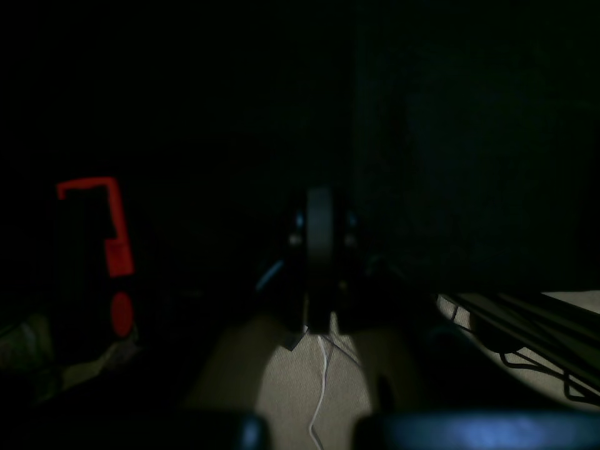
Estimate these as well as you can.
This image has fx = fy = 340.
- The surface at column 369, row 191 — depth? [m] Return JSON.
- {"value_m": 0.199}
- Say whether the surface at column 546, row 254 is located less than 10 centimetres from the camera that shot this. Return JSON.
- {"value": false}
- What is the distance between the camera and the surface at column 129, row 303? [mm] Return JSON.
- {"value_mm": 179}
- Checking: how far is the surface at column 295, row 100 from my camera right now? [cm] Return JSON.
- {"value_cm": 19.4}
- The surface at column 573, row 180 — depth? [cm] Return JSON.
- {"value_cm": 20.6}
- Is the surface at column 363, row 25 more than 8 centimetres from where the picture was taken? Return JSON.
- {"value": true}
